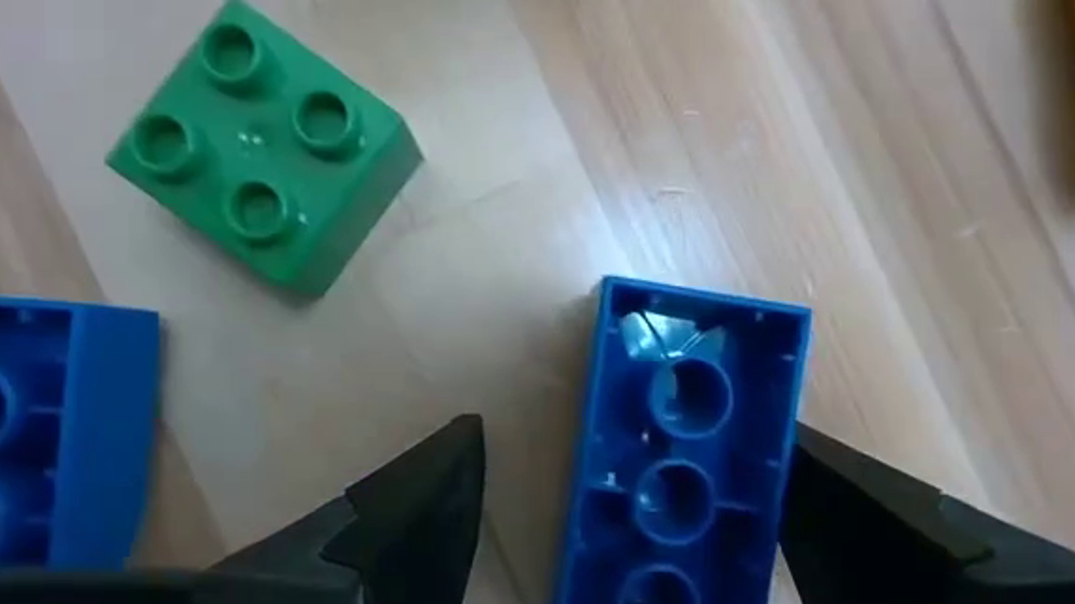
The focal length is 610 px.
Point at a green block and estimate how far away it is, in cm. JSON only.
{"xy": [264, 147], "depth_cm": 8.5}
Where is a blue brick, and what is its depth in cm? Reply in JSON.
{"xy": [678, 471], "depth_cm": 8.5}
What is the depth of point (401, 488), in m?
0.08
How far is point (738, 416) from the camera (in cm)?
8.7
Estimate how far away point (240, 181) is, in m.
0.08
